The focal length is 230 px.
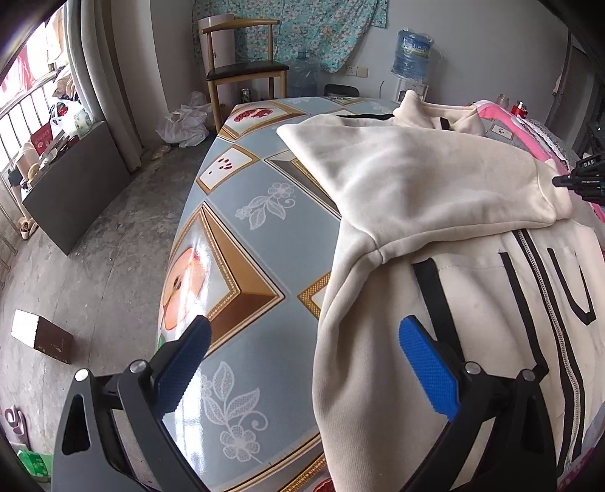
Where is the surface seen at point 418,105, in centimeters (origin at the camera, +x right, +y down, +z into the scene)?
(18.8, -24.1, 28.6)

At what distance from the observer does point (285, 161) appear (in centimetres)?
23.5

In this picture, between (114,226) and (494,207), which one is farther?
(114,226)

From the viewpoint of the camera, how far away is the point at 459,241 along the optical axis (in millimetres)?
160

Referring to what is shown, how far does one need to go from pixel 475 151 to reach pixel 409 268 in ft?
0.697

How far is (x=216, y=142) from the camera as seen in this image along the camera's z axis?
11.97 inches

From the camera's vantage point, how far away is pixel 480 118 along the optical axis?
27.8cm

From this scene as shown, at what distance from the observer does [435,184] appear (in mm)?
185

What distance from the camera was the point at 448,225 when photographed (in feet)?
0.501

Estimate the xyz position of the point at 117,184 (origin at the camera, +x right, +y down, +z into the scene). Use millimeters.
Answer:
(-995, -374, 917)

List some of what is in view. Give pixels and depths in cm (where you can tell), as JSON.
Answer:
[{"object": "wooden chair", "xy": [242, 68], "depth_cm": 89.9}, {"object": "cream jacket", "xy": [472, 302], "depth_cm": 12.7}, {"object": "water bottle", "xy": [412, 53]}, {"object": "table", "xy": [242, 235], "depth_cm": 17.8}]

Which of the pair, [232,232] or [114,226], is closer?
[232,232]

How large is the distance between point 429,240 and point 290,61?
1743 mm

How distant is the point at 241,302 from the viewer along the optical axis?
145 millimetres

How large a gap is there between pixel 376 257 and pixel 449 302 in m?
0.065

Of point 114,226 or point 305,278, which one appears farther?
point 114,226

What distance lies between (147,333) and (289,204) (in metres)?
0.673

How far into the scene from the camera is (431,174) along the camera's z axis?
0.195m
